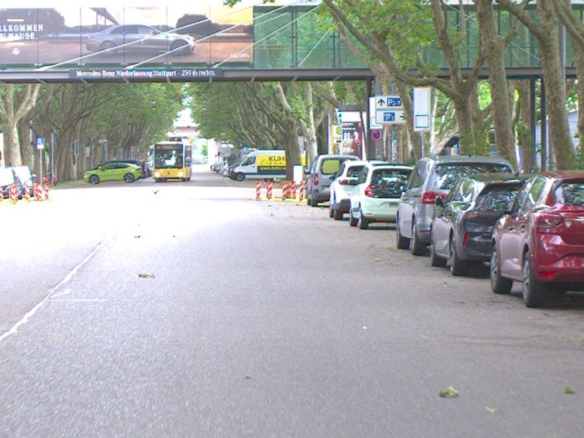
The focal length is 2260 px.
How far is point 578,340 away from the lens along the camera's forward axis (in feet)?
67.4

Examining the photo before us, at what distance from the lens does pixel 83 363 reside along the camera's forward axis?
681 inches

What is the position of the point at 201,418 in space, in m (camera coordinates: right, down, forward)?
(-0.55, 1.21, 13.75)

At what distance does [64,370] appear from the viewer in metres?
16.8

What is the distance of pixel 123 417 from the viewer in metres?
13.7

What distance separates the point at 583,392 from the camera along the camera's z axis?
613 inches

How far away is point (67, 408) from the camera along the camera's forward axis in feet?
46.3

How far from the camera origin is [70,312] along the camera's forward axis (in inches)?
906

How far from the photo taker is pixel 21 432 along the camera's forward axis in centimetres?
1286

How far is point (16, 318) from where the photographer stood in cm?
2213
